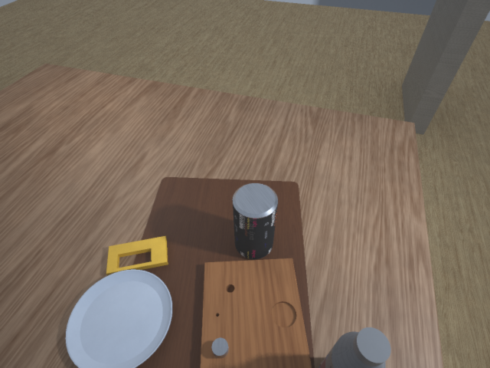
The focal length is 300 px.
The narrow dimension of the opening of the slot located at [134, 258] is 0.026 m.
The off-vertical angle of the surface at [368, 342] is 90°.
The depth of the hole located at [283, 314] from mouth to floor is 0.004 m.
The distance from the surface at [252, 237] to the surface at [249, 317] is 0.111 m.
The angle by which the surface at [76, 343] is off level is 28°.
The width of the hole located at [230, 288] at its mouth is 0.013 m.
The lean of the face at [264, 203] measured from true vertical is 90°.
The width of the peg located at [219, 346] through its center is 0.021 m.
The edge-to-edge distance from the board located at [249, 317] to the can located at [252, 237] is 0.006 m.
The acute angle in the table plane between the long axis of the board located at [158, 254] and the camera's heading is 78°.
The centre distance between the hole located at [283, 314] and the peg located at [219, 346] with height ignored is 0.099 m.
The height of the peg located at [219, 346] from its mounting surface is 0.014 m.
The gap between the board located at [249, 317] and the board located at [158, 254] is 0.062 m.
